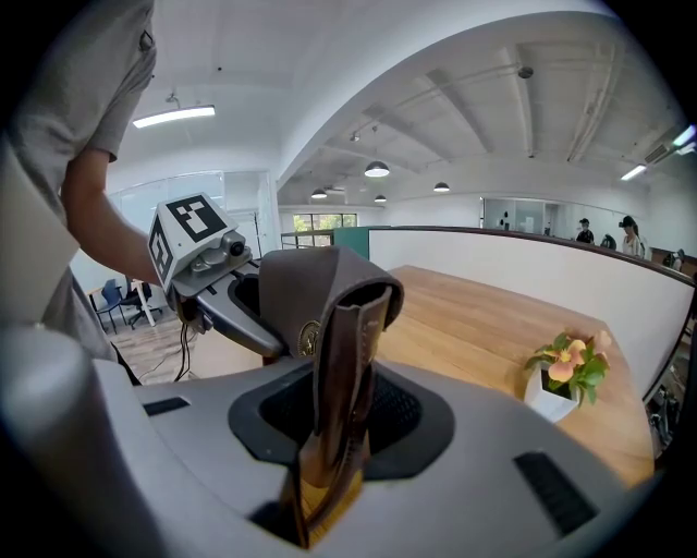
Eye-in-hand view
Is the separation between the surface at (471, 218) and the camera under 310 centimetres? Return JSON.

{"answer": false}

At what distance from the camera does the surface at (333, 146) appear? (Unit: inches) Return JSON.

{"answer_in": 145.1}

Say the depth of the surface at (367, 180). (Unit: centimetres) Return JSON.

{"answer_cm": 579.3}

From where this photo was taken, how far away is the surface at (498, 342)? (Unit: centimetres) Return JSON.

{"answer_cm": 29.2}

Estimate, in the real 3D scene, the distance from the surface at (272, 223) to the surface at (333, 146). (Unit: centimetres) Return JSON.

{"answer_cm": 262.4}

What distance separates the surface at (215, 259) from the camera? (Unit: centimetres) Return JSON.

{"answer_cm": 14.7}

